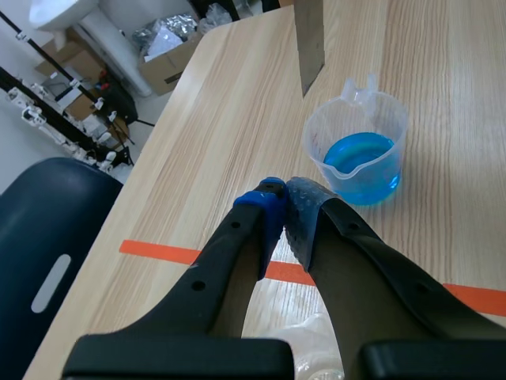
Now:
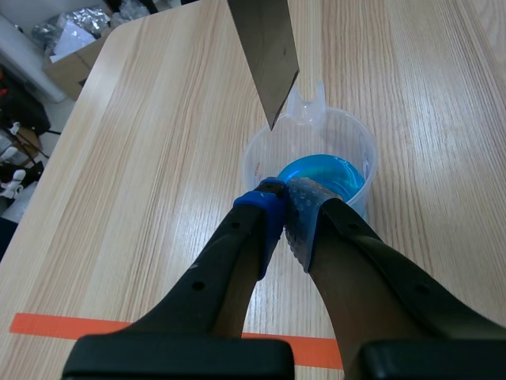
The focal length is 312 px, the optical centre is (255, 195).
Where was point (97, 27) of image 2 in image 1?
[185, 31]
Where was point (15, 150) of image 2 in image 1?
[109, 135]
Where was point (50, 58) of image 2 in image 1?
[144, 58]
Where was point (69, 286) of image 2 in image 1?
[162, 224]
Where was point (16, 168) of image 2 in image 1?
[109, 150]
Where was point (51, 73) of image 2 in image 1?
[144, 71]
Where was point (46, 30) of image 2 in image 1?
[143, 34]
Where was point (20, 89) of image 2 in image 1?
[117, 84]
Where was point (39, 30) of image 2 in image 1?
[138, 34]
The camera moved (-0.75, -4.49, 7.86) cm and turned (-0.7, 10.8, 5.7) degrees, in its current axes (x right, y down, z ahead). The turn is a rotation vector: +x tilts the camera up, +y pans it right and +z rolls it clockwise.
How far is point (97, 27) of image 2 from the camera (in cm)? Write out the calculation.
Match in image 1: (185, 31)
Lens distortion: small
With the camera's turn undone = (185, 31) rotated by (0.7, -10.8, -5.7) degrees = (101, 26)
Disparity in x = 101 - 97 = 4 px, too small to triangulate
Depth by eye: about 184.4 cm
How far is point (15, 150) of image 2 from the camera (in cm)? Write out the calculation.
Match in image 1: (109, 135)
Lens distortion: small
With the camera's turn undone = (109, 135) rotated by (0.7, -10.8, -5.7) degrees = (23, 143)
Disparity in x = 23 - 15 = 8 px, too small to triangulate
Depth by eye: about 160.3 cm
